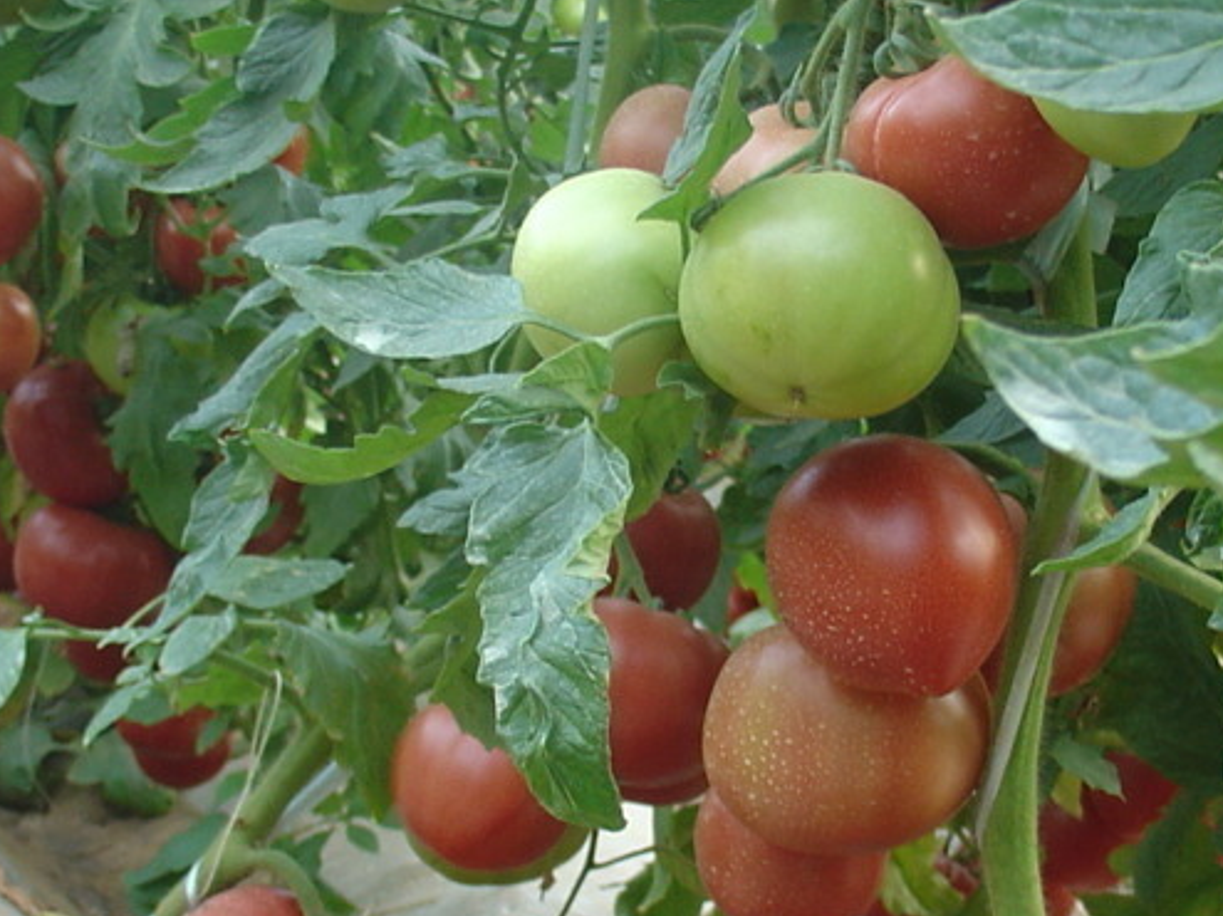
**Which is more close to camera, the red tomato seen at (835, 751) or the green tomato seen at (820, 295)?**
the green tomato

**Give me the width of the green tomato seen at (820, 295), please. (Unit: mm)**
65 millimetres

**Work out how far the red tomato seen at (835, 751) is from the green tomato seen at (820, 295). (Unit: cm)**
13.8 centimetres

